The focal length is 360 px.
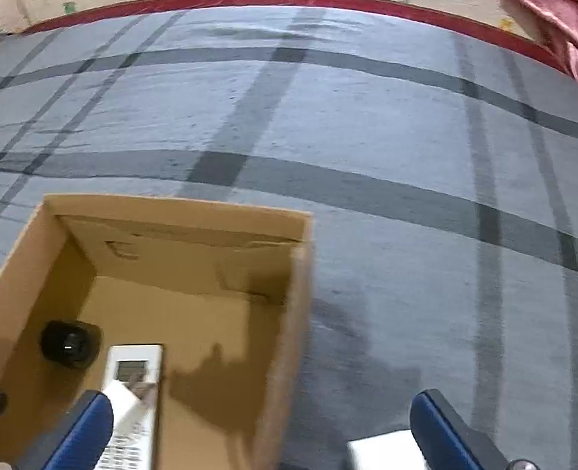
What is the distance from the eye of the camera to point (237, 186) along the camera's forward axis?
388mm

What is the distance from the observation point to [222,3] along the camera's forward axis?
96.3 cm

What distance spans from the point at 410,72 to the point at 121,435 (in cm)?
62.4

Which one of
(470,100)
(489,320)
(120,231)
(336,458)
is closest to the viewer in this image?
(336,458)

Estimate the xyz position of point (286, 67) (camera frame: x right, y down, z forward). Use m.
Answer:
(0.000, -0.273, 0.546)

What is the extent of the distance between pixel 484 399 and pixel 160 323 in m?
0.284

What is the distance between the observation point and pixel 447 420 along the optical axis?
0.279 ft

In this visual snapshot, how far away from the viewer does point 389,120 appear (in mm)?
464

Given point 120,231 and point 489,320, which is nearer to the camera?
point 120,231

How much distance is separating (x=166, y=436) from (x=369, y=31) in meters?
0.720

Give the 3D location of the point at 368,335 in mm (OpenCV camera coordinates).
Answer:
(66, 80, 285)

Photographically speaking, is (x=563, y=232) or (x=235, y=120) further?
(x=235, y=120)

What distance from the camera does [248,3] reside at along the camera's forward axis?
94.1 cm

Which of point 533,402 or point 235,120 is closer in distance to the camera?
point 533,402

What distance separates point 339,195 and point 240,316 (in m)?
0.165

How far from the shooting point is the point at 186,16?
2.326ft

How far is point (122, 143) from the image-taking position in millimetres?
455

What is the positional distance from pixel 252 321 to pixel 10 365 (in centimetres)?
20.3

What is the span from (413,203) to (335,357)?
0.624 ft

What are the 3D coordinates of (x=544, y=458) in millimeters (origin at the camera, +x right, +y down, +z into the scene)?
(222, 174, 206)

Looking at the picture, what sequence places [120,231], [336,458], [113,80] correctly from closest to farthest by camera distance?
1. [336,458]
2. [120,231]
3. [113,80]

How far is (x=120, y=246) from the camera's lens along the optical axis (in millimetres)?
279

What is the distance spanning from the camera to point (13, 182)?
1.409ft
